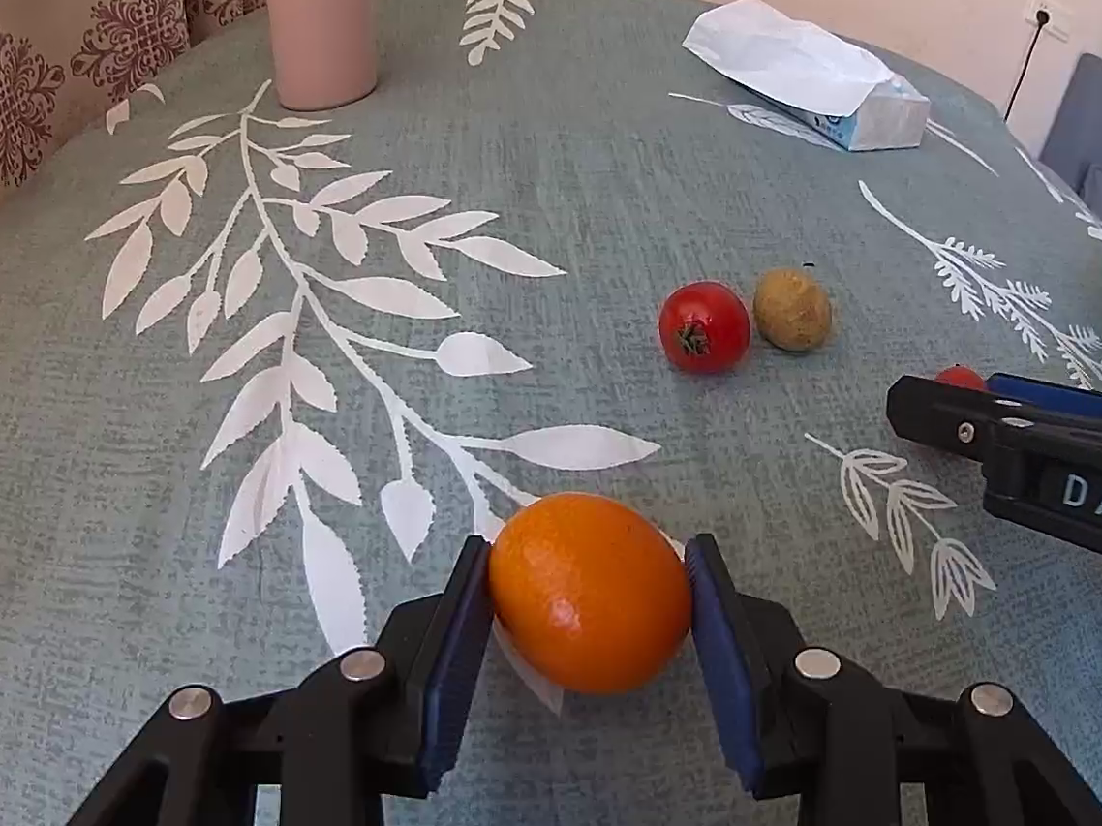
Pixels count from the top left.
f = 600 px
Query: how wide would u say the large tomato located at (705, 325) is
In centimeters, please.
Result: 2.8 cm.
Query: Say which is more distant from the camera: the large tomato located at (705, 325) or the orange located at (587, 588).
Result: The large tomato.
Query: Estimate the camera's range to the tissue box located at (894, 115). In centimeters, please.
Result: 31.9 cm.
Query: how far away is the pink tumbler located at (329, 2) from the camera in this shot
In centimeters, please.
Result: 25.4 cm.
